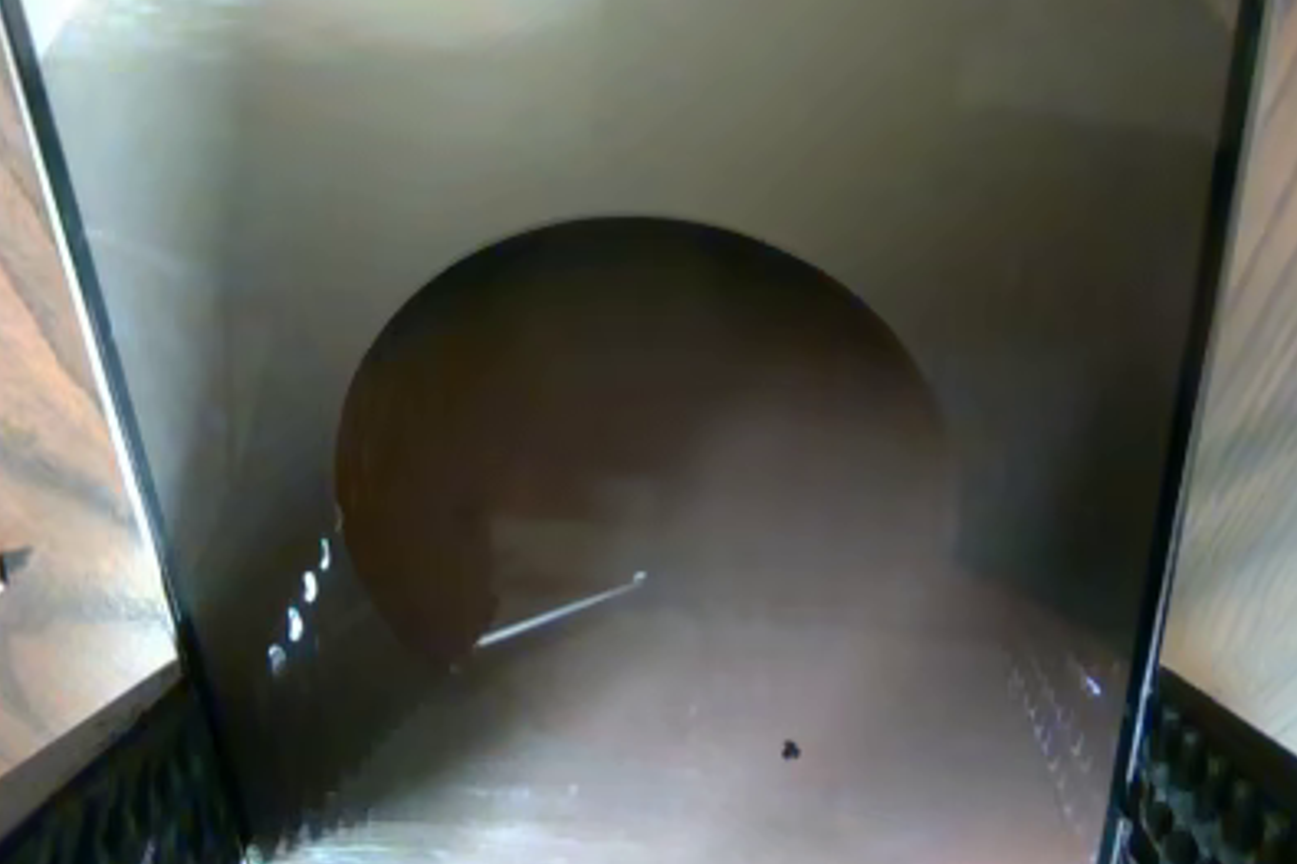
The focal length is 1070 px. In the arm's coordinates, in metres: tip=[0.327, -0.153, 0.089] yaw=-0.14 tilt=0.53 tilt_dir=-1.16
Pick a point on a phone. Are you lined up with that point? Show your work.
Phone: pixel (638, 100)
Where the gripper would land: (683, 727)
Offset right in the image ≈ 0.004 m
Offset up in the image ≈ 0.053 m
Image right, in the arm's axes = (cos(yaw), sin(yaw)) = (cos(-0.14), sin(-0.14)) = (0.990, -0.140)
Image up, in the arm's axes = (-sin(yaw), cos(yaw)) = (0.140, 0.990)
Move = offset right × image right + offset up × image up = 0.004 × (0.990, -0.140) + 0.053 × (0.140, 0.990) = (0.011, 0.052) m
Target = tip + move = (0.327, -0.153) + (0.011, 0.052) = (0.338, -0.101) m
Distance to move = √(0.011² + 0.052²) = 0.053 m
Lined up (within 0.02 m)? 0.053 ≥ 0.02, so no
